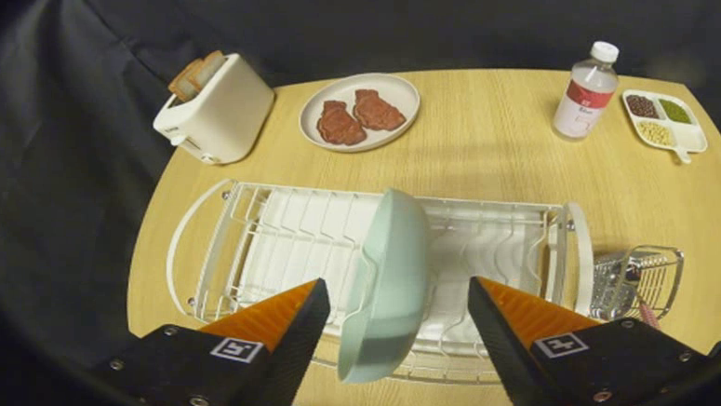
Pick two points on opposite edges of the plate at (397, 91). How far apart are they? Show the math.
Physical size ~ 19.9 cm
Edges: (301, 127), (419, 98)
Size in the image = sqrt((419 - 301)**2 + (127 - 98)**2) = 122 px
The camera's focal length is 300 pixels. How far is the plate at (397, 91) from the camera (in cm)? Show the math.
Distance = focal length * physical size / size in the image = 300 * 19.9 / 122 = 48.9 cm
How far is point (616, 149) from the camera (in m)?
0.343
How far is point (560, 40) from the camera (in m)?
0.448
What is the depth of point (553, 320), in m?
0.092
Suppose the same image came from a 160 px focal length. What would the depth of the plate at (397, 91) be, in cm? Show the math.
Distance = focal length * physical size / size in the image = 160 * 19.9 / 122 = 26.1 cm
